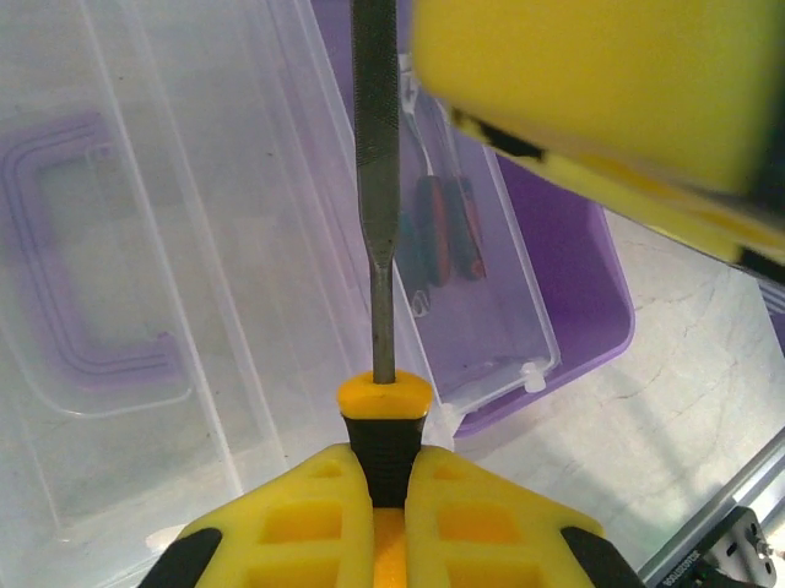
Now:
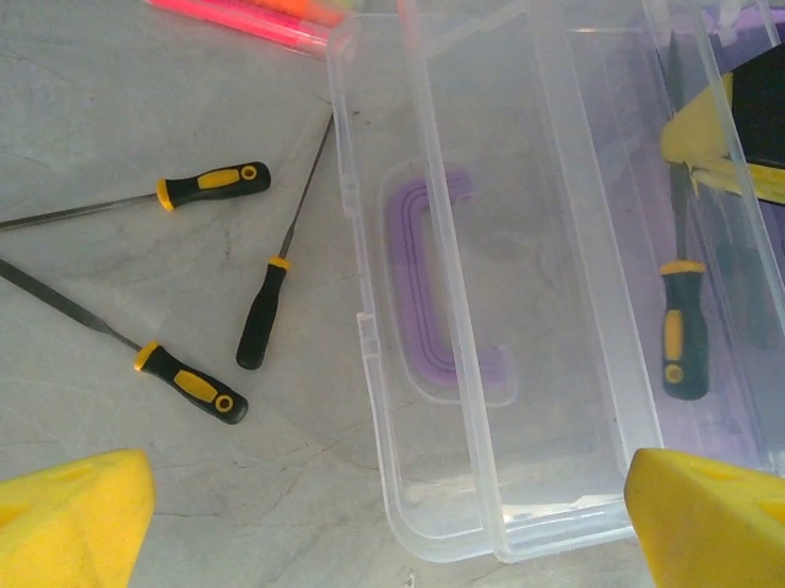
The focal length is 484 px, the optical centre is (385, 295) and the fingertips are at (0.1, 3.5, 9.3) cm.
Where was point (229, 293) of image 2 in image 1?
out of view
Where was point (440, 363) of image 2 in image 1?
[95, 366]
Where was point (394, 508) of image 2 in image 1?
[40, 562]
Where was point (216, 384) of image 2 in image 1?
out of view
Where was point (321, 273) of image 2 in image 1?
out of view
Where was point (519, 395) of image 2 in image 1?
[206, 382]
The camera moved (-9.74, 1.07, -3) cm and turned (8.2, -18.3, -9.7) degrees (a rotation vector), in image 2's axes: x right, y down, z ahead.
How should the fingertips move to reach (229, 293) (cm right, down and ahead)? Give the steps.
Match in image 1: out of view, so can't triangulate
Estimated depth ≈ 26.5 cm
Right of the camera = (x - centre x) · depth / focal length = (229 - 385) · 26.5 / 484 = -8.5 cm
Down from the camera = (y - centre y) · depth / focal length = (293 - 295) · 26.5 / 484 = -0.1 cm
From the fingertips = (right, down, depth) - fingertips = (-8.5, -0.1, 26.5) - (0.1, 3.5, 9.3) = (-8.6, -3.6, 17.2) cm
Between the fingers? no
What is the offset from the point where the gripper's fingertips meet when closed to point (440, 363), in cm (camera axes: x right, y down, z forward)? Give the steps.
Match in image 1: (95, 366)
Lens distortion: small
With the camera's turn undone = (95, 366) rotated by (-8.2, 18.3, 9.7) degrees = (260, 392)
Disparity in x = 260 - 440 = -180 px
Pixels from centre = 260 - 385 = -125 px
Depth = (focal length · move right - pixels from centre · move ahead) / disparity = (484 · (-9.74) - (-125) · (-3)) / (-180) = (-4714.16 - 375) / (-180) = -5089.16 / (-180) = 28.3 cm
Right of the camera = (x - centre x) · depth / focal length = (440 - 385) · 28.3 / 484 = 3.2 cm
Down from the camera = (y - centre y) · depth / focal length = (363 - 295) · 28.3 / 484 = 4.0 cm
From the fingertips = (right, down, depth) - fingertips = (3.2, 4.0, 28.3) - (0.1, 3.5, 9.3) = (3.1, 0.5, 19.0) cm
Between the fingers? no
